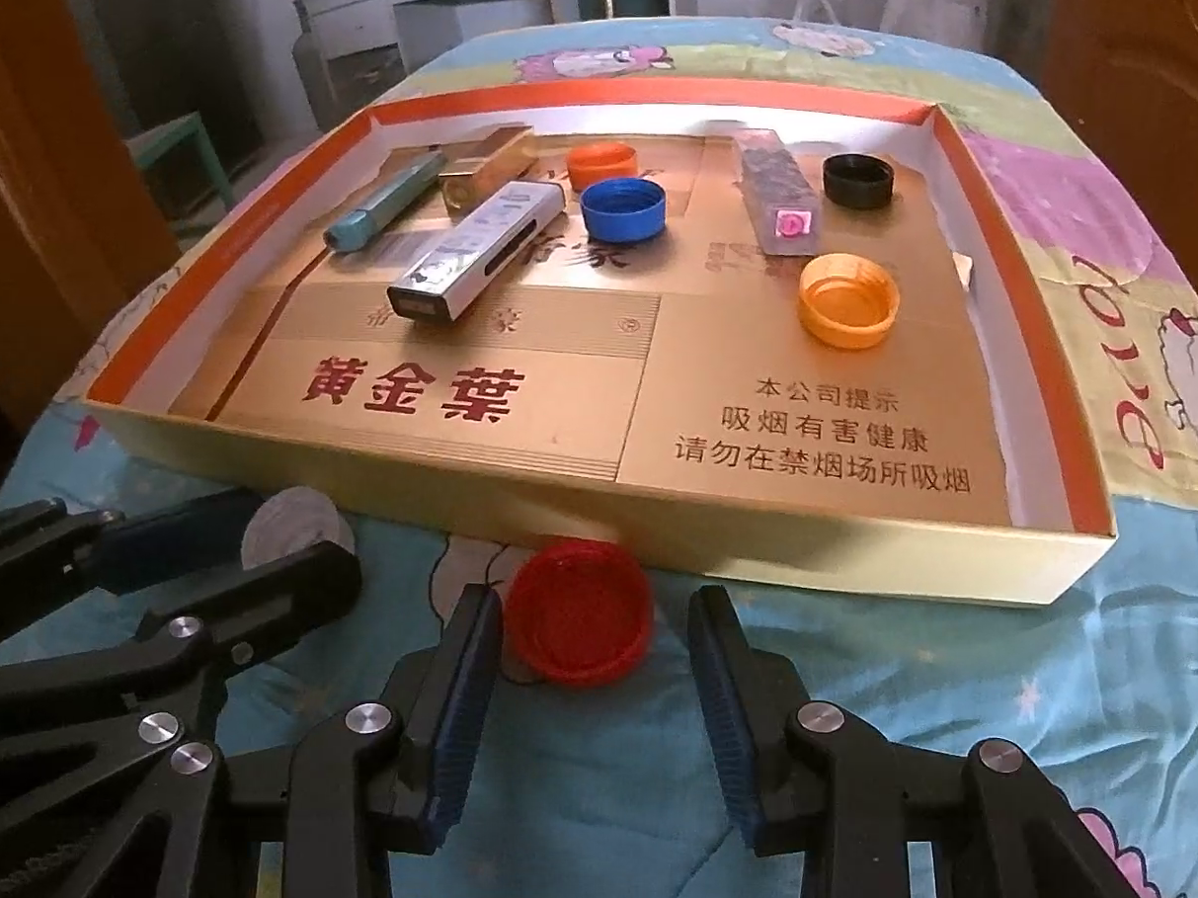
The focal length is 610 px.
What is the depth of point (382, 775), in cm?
7.0
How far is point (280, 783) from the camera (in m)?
0.065
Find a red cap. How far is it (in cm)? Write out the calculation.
Pixel: (579, 622)
Edges: (578, 538), (578, 689)
Size in pixels = 689 − 538 = 151 px
Real size ≈ 3.2 cm
Distance from the camera = focal length × real size / size in pixels = 610 × 3.2 / 151 = 12.9 cm
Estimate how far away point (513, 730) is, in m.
0.115
